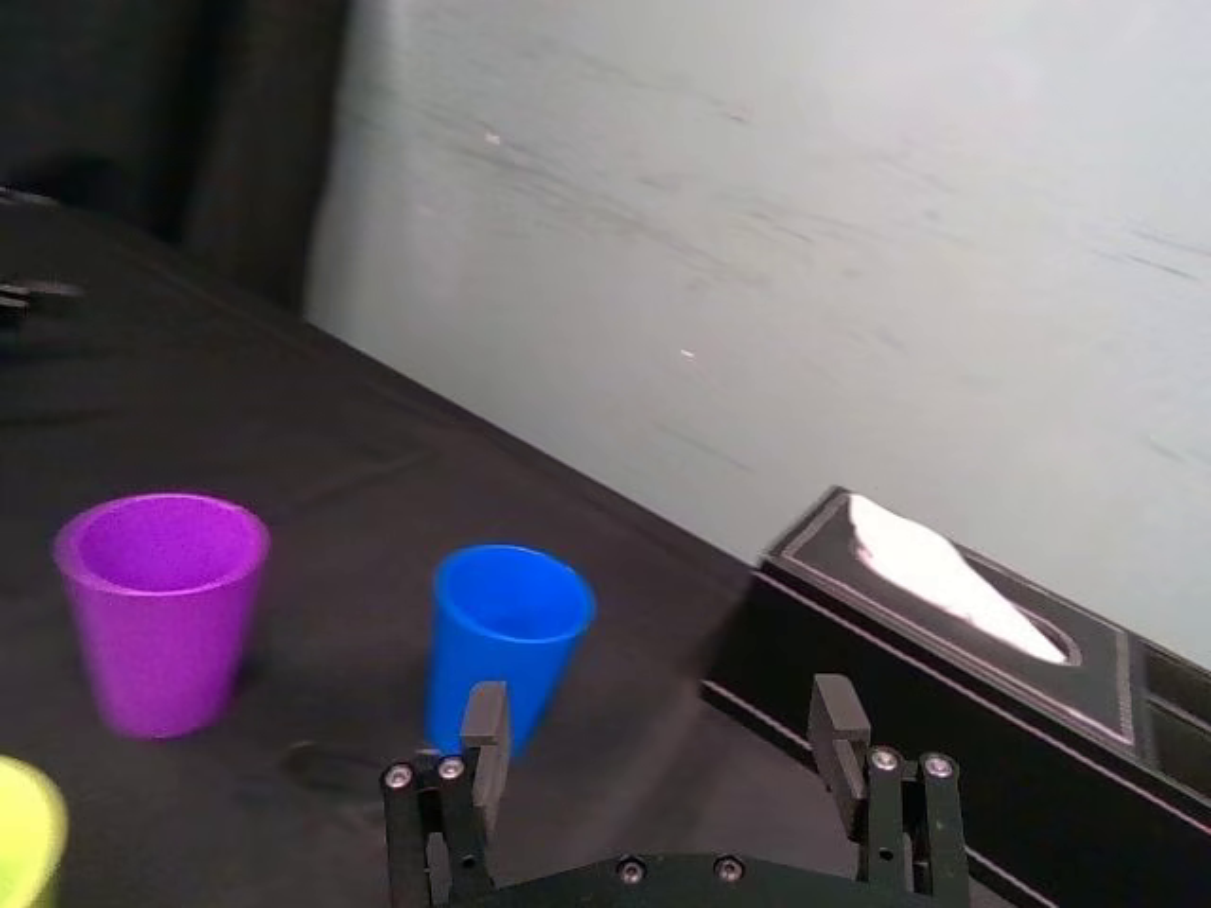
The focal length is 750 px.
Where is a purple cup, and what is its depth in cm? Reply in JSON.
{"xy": [161, 606], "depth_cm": 25.2}
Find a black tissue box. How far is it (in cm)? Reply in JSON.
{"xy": [947, 627], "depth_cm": 34.9}
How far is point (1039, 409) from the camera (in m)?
0.64
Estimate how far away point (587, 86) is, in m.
0.78
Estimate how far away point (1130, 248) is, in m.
0.58
